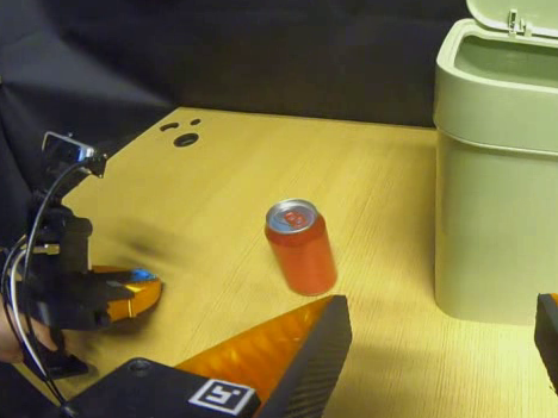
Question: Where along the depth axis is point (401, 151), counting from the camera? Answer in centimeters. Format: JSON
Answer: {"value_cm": 62.6}

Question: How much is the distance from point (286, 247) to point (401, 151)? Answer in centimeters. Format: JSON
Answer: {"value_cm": 35.7}

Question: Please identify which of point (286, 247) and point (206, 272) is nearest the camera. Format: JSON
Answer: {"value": "point (286, 247)"}

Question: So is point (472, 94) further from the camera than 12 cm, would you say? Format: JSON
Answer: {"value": true}

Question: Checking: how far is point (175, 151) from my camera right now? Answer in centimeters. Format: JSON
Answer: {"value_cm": 76.4}

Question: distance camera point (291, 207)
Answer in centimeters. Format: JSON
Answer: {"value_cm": 39.0}

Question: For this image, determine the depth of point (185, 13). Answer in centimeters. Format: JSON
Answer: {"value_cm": 61.9}

